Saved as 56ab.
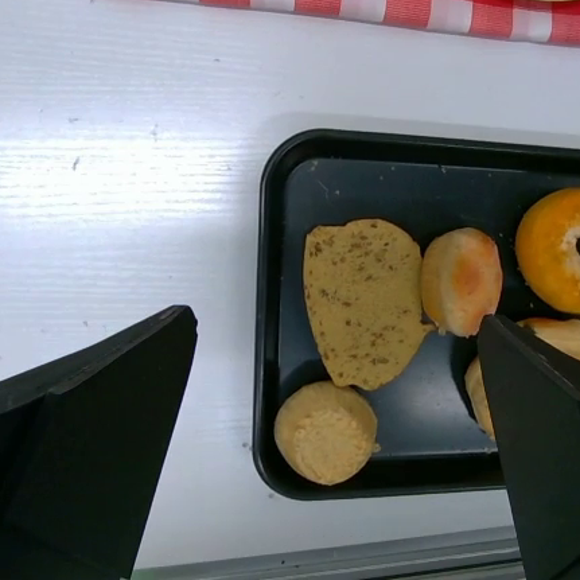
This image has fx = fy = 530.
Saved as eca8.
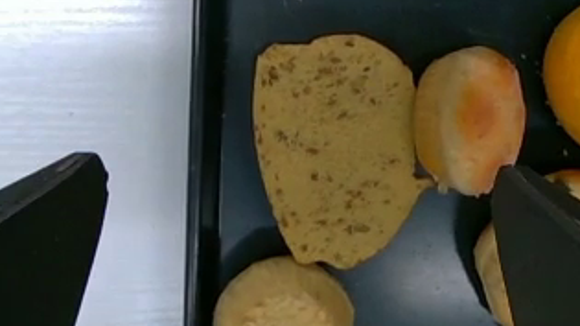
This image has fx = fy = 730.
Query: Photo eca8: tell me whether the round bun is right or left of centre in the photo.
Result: right
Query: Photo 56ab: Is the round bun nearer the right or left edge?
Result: right
